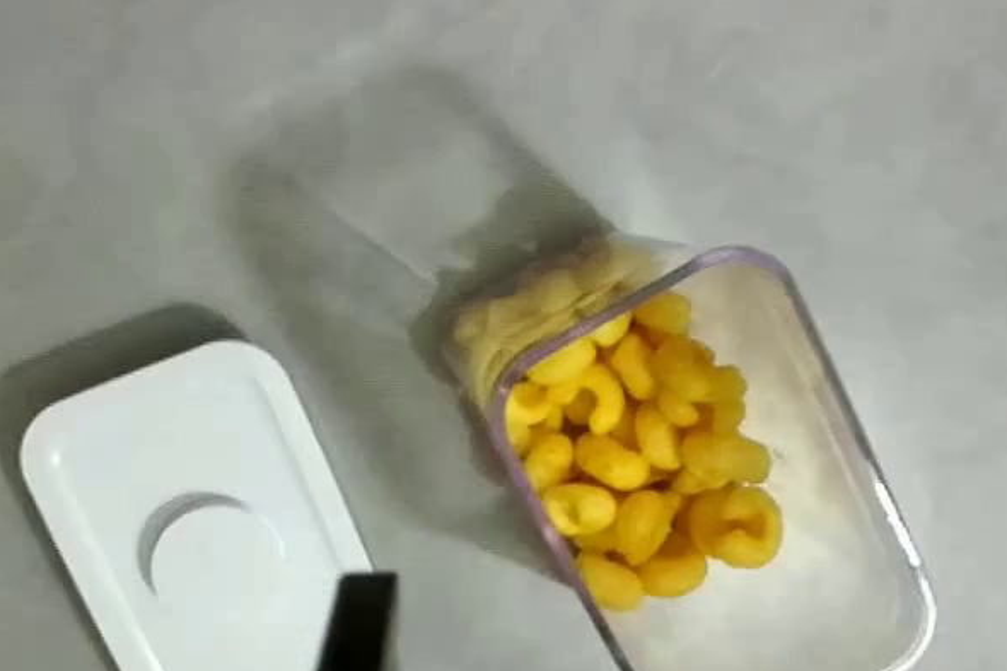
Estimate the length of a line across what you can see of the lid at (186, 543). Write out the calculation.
Real size ≈ 10.7 cm
Edges: (81, 594), (331, 475)
Apparent size = sqrt((331 - 81)^2 + (594 - 475)^2) = 277 px
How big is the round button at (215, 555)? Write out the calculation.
Real size ≈ 5.5 cm
Edges: (144, 555), (284, 555)
Apparent size = 284 - 144 = 140 px
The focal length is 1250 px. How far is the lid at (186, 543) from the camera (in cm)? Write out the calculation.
Distance = focal length * real size / apparent size = 1250 * 10.7 / 277 = 48.3 cm
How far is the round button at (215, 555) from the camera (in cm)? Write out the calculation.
Distance = focal length * real size / apparent size = 1250 * 5.5 / 140 = 49.1 cm
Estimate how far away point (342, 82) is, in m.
0.478
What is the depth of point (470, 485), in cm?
52.8
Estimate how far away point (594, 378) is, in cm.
48.6
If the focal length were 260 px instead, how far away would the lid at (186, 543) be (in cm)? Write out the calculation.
Distance = focal length * real size / apparent size = 260 * 10.7 / 277 = 10.0 cm
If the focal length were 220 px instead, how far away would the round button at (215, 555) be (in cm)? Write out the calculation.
Distance = focal length * real size / apparent size = 220 * 5.5 / 140 = 8.6 cm
